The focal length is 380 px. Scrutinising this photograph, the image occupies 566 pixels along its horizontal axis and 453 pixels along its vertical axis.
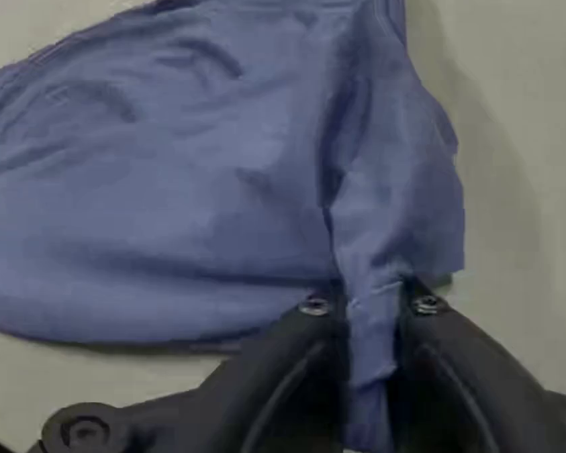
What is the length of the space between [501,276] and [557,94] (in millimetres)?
111

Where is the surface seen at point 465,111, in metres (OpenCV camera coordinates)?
(0.097, -0.059, 0.179)

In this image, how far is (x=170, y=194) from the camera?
0.658 feet

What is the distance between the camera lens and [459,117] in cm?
17.8

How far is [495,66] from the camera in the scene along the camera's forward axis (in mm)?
184

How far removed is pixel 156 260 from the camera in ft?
0.599

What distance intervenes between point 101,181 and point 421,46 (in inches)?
8.82

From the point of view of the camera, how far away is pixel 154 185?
211 millimetres

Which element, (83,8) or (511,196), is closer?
(511,196)

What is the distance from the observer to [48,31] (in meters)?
0.467

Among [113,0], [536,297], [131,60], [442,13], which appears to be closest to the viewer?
[536,297]

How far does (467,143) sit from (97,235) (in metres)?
0.204

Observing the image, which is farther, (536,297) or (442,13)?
(442,13)

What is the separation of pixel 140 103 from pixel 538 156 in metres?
0.256

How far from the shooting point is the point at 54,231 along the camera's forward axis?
21.6 centimetres

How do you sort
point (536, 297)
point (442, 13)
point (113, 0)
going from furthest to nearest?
1. point (113, 0)
2. point (442, 13)
3. point (536, 297)

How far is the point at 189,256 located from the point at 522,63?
0.212 metres

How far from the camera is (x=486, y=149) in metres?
0.165

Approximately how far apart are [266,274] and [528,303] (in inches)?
4.12

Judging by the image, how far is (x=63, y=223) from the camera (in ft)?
0.720

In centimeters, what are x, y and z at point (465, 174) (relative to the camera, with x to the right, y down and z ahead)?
(8.6, -2.2, 16.5)

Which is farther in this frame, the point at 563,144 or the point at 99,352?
the point at 99,352

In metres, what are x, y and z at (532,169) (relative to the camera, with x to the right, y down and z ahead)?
(0.117, -0.022, 0.153)
